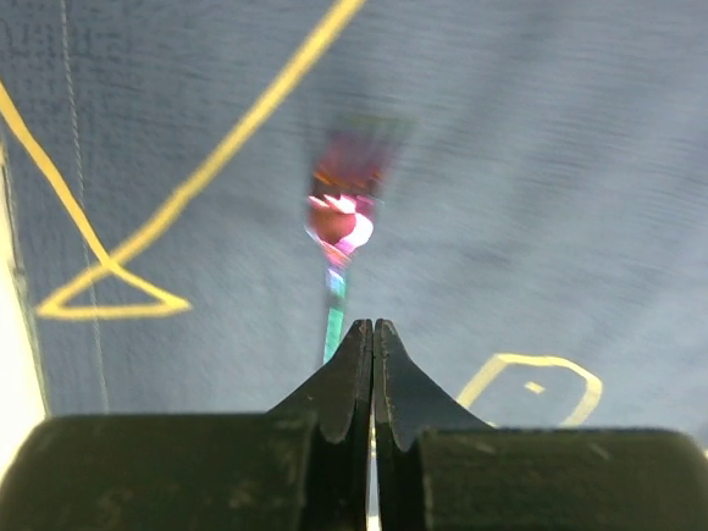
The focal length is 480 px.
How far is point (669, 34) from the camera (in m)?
0.18
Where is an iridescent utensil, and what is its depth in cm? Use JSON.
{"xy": [352, 170], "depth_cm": 17.7}
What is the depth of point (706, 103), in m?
0.21
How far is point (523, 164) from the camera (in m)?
0.20
